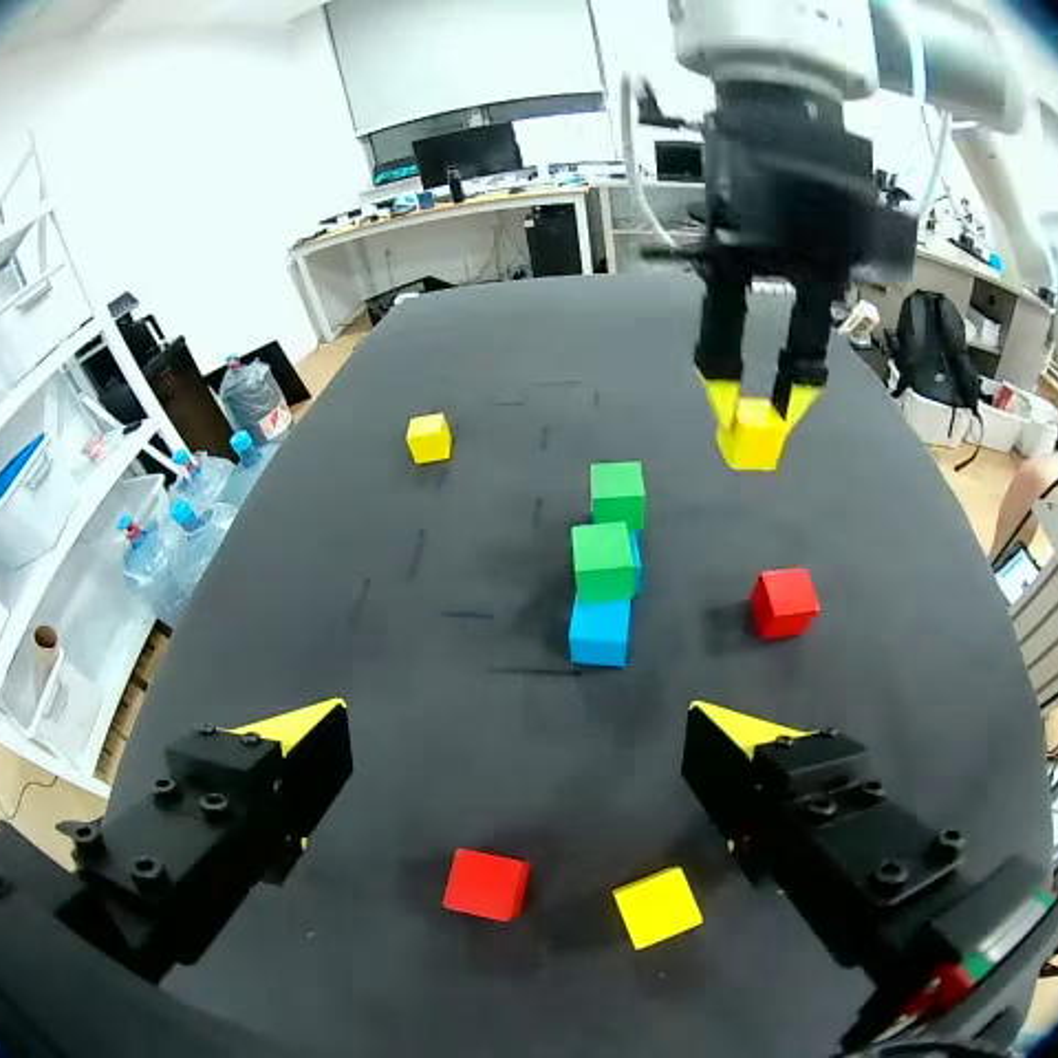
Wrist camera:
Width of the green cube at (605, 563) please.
30 millimeters
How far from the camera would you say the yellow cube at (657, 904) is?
141 millimeters
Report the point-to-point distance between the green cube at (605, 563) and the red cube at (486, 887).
162 millimeters
